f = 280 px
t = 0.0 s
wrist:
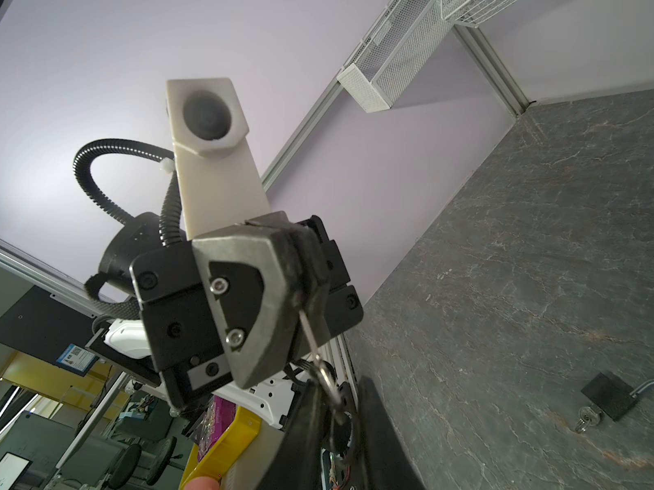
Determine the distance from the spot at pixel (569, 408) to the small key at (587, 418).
Close to 1.8 centimetres.
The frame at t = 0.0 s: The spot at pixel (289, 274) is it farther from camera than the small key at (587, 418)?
nope
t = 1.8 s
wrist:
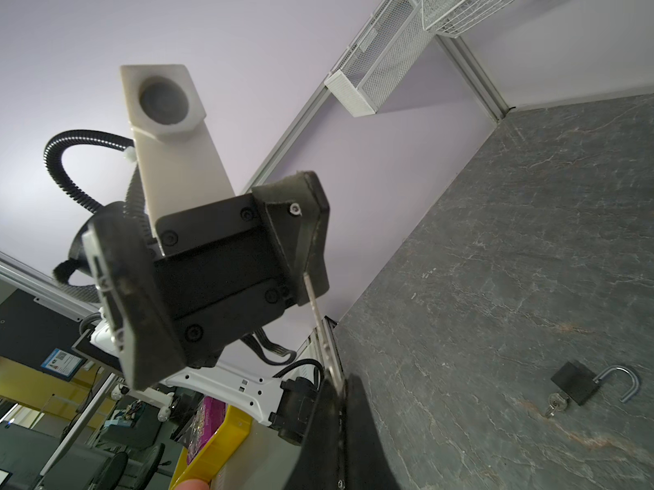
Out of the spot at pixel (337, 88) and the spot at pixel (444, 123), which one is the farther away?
The more distant is the spot at pixel (444, 123).
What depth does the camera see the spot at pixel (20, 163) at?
It's 60.6 centimetres away.
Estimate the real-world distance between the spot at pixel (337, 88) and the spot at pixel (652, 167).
~51.7 centimetres
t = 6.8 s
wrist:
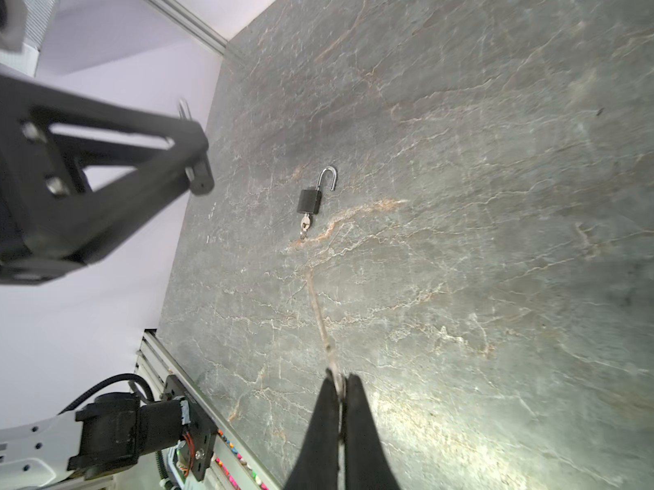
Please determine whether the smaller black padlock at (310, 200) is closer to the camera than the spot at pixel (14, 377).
yep
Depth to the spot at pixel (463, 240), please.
Looks like 21.8 centimetres.
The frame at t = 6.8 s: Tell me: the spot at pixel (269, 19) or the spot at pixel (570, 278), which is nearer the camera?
The spot at pixel (570, 278) is the nearer one.
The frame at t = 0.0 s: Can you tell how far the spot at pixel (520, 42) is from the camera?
Around 55.6 centimetres.
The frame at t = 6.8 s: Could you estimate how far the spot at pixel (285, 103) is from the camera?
45.0 centimetres from the camera.
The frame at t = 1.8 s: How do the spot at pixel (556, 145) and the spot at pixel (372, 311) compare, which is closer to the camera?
It's the spot at pixel (556, 145).
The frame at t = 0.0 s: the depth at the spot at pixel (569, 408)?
Roughly 29.4 centimetres from the viewpoint.
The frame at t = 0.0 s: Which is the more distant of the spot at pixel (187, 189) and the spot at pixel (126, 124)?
The spot at pixel (126, 124) lies farther out.
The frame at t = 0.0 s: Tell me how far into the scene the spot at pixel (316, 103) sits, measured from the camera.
The camera is 61.6 centimetres from the spot at pixel (316, 103).
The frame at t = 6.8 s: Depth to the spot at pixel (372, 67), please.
The camera is 32.5 centimetres from the spot at pixel (372, 67).
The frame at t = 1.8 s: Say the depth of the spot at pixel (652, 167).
Somewhere near 34.3 centimetres.
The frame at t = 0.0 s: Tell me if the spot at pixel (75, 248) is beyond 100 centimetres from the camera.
nope
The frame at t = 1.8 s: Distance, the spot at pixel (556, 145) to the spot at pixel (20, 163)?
roughly 108.1 centimetres
